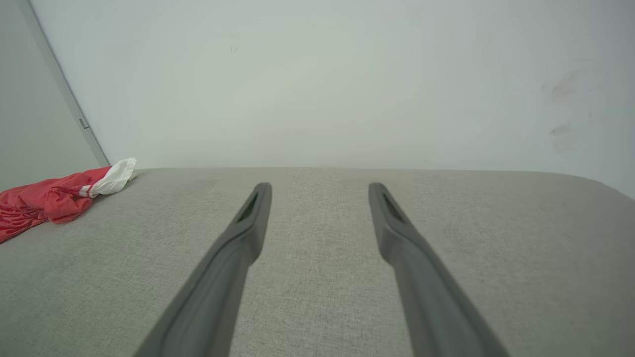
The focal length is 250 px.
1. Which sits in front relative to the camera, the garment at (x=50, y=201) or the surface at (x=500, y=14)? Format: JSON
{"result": "garment at (x=50, y=201)"}
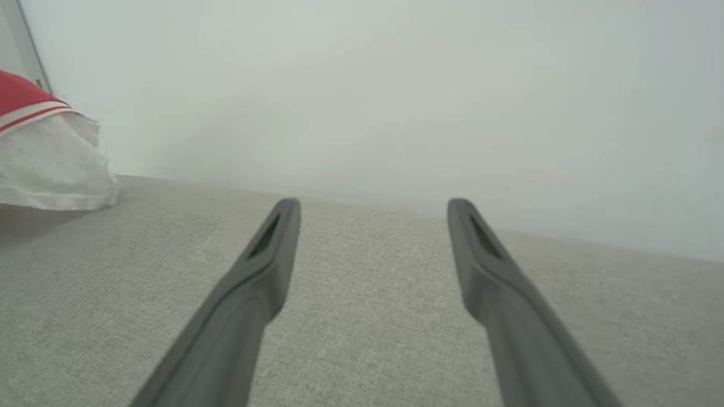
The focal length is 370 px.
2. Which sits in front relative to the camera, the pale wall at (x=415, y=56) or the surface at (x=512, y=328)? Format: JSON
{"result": "surface at (x=512, y=328)"}
